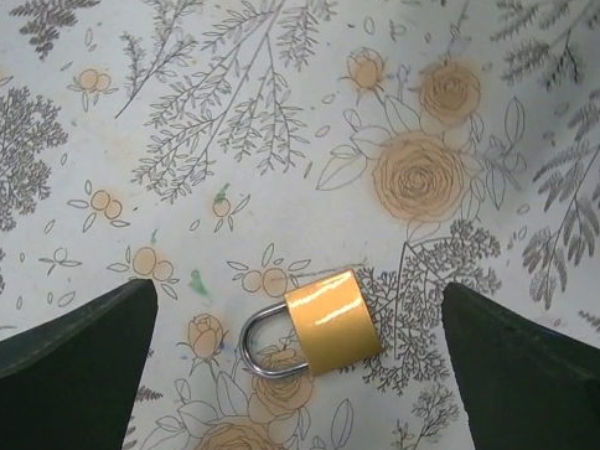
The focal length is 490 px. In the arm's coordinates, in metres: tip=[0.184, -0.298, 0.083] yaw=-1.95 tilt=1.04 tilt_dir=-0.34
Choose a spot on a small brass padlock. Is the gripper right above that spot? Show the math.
Small brass padlock: pixel (334, 327)
Spot straight below the gripper: (307, 297)
Gap right in the picture ≈ 0.011 m
Gap up in the picture ≈ -0.012 m
Picture right, in the arm's axes = (cos(yaw), sin(yaw)) = (cos(-1.95), sin(-1.95)) = (-0.370, -0.929)
Picture up, in the arm's axes = (-sin(yaw), cos(yaw)) = (0.929, -0.370)
Move = gap right × picture right + gap up × picture up = 0.011 × (-0.370, -0.929) + (-0.012) × (0.929, -0.370) = (-0.015, -0.006) m
New position = tip + move = (0.184, -0.298) + (-0.015, -0.006) = (0.169, -0.304) m
Length of the move = √((-0.015)² + (-0.006)²) = 0.016 m
Lined up (within 0.02 m)? 0.016 < 0.02, so yes
